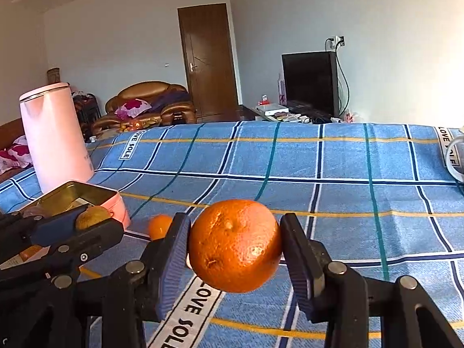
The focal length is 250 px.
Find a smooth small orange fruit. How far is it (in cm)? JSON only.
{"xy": [234, 244], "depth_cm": 9.8}
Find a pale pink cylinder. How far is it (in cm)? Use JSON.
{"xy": [53, 134], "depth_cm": 39.3}
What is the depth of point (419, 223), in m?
0.22
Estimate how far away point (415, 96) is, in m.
1.01
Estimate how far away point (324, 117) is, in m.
1.63
